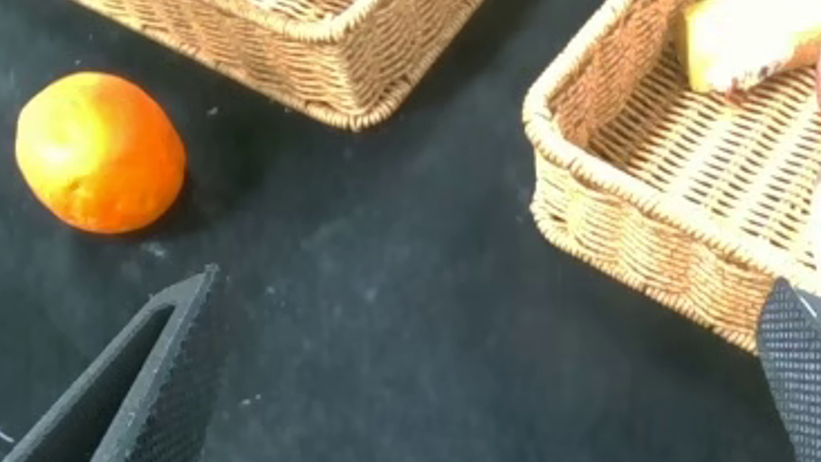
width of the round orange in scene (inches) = 2.8
